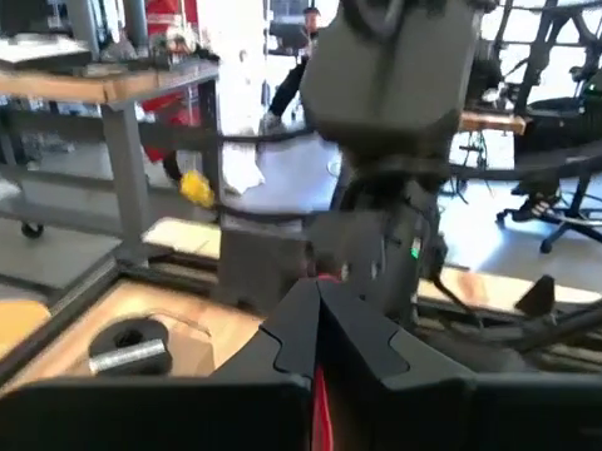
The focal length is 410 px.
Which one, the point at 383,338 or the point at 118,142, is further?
the point at 118,142

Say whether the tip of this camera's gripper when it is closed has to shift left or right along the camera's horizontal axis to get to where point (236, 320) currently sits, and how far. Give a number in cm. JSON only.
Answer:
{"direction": "left", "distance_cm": 8.6}

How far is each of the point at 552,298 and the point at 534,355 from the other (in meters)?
0.09

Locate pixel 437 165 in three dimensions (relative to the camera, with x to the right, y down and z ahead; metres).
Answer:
(0.064, -0.028, 0.194)

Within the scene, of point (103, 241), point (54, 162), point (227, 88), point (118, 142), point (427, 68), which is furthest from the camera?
point (54, 162)

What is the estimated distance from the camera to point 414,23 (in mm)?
156

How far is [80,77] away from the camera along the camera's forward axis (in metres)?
0.99

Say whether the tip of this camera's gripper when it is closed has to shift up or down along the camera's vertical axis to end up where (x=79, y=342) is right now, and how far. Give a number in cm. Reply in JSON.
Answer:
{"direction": "down", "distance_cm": 11.5}

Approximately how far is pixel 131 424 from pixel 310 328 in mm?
44

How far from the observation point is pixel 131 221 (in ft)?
3.92

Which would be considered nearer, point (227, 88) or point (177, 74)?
point (177, 74)

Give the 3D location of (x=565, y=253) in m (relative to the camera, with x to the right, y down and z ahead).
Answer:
(1.465, 0.157, 2.317)

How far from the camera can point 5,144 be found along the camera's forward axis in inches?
78.27

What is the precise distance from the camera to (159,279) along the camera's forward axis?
0.55 metres

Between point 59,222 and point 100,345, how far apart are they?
1.51m

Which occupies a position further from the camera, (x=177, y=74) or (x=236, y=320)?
(x=177, y=74)

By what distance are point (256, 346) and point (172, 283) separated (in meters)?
0.51

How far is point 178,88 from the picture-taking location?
1229mm

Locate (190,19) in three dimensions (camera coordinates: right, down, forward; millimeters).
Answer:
(-621, -1149, 2228)

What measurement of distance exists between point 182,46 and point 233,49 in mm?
1392

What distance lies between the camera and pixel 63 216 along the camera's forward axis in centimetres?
163.9

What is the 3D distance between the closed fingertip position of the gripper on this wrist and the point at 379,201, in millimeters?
112

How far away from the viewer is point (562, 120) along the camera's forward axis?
6.581 feet

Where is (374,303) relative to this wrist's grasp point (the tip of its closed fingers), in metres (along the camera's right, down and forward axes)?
(0.029, 0.016, 0.081)

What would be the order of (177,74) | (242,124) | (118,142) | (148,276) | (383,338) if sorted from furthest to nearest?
(242,124) → (177,74) → (118,142) → (148,276) → (383,338)

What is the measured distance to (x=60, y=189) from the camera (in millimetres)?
1868

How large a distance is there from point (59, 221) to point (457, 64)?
1.80 meters
